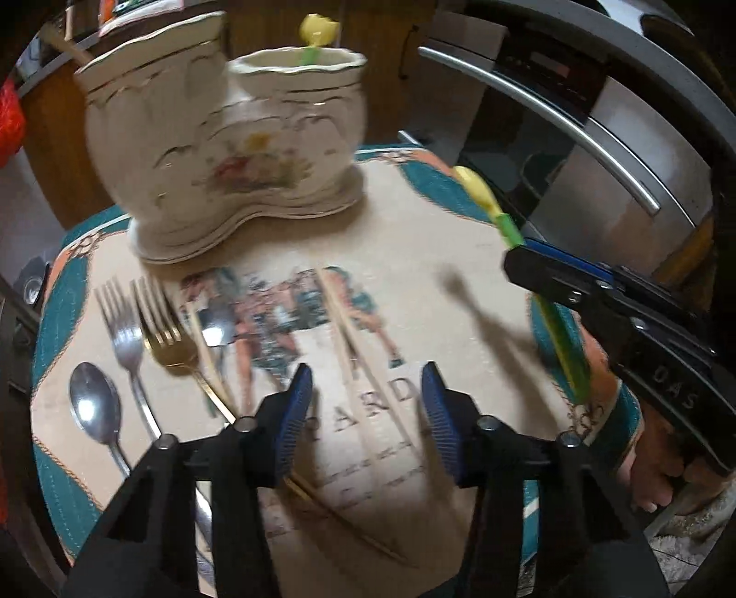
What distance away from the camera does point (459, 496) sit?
0.12 metres

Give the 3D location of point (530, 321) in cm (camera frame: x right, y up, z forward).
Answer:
(11.9, -1.4, 18.0)

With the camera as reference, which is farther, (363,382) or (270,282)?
(270,282)

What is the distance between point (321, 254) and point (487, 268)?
0.404 ft

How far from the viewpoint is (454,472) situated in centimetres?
7.1

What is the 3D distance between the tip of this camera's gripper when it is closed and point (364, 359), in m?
0.02

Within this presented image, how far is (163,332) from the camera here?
0.14m

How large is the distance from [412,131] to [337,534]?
699mm

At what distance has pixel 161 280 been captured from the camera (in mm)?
156

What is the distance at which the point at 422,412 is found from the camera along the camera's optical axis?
0.458ft

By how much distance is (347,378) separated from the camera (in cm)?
14.5

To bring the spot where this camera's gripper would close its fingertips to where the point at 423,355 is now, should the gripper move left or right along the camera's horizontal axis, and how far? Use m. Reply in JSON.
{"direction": "right", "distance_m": 0.033}

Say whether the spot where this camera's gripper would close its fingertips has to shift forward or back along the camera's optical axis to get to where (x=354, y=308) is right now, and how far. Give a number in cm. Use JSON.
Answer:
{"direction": "forward", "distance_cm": 3.8}

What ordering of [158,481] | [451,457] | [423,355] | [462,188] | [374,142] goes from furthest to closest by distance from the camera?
1. [374,142]
2. [462,188]
3. [423,355]
4. [451,457]
5. [158,481]

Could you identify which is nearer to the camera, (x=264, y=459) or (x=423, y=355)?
(x=264, y=459)

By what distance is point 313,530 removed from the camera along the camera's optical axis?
10.0 centimetres

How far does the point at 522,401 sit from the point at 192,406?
190 millimetres

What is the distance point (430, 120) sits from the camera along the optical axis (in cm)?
50.3

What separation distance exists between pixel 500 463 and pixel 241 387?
12.5 cm

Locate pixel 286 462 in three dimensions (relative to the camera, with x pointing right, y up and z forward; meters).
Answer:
(-0.025, -0.051, 0.077)

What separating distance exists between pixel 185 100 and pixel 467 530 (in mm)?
249

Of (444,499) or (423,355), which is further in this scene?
(423,355)

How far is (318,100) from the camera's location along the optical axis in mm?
116

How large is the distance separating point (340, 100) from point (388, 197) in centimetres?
11.0

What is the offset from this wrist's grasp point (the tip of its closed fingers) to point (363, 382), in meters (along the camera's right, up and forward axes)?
(-0.001, -0.008, 0.015)

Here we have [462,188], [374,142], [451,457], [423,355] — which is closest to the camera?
[451,457]

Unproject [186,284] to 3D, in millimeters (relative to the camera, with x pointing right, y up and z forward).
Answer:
(-117, 12, 159)
